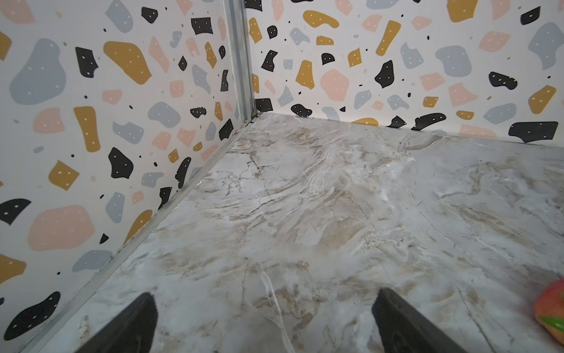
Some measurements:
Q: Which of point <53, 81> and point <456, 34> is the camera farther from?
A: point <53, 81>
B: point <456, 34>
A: B
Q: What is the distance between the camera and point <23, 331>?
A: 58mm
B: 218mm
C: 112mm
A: B
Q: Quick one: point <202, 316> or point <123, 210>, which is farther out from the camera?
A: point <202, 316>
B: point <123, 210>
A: B
